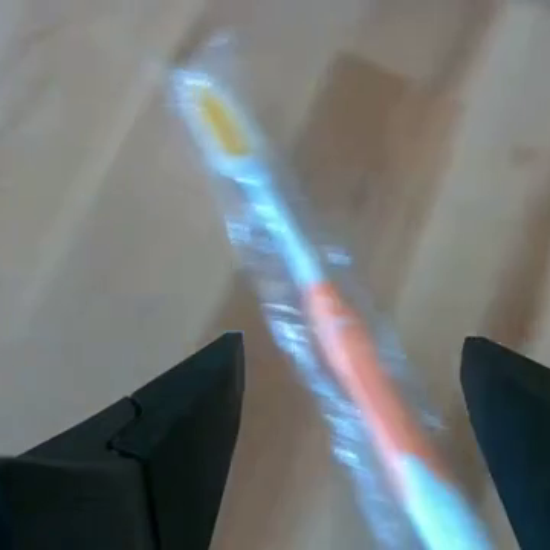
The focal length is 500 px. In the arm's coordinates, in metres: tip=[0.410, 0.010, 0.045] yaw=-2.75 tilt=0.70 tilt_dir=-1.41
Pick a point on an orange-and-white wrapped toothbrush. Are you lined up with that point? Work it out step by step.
Orange-and-white wrapped toothbrush: pixel (321, 352)
Where the gripper would land if lowered vertically: (329, 380)
Offset right in the image ≈ -0.002 m
Offset up in the image ≈ 0.007 m
Image right, in the arm's axes = (cos(yaw), sin(yaw)) = (cos(-2.75), sin(-2.75)) = (-0.924, -0.382)
Image up, in the arm's axes = (-sin(yaw), cos(yaw)) = (0.382, -0.924)
Move = offset right * image right + offset up * image up = -0.002 * (-0.924, -0.382) + 0.007 * (0.382, -0.924) = (0.005, -0.006) m
Goal = tip + move = (0.410, 0.010) + (0.005, -0.006) = (0.415, 0.004) m
Distance to move = sqrt(0.005^2 + (-0.006)^2) = 0.008 m
Lined up (within 0.02 m)? 0.008 < 0.02, so yes
